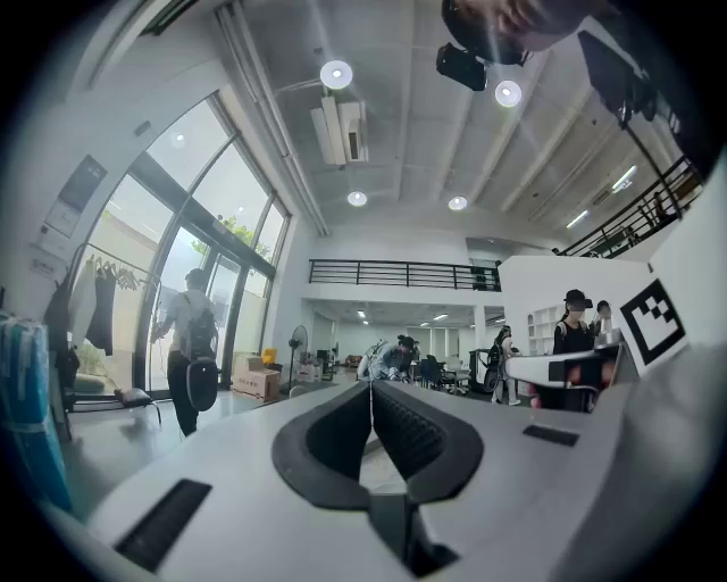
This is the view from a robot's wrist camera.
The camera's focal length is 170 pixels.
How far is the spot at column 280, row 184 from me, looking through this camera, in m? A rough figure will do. 3.3
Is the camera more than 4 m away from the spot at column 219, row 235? no
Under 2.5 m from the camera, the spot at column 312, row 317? no
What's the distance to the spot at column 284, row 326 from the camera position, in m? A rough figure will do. 3.9
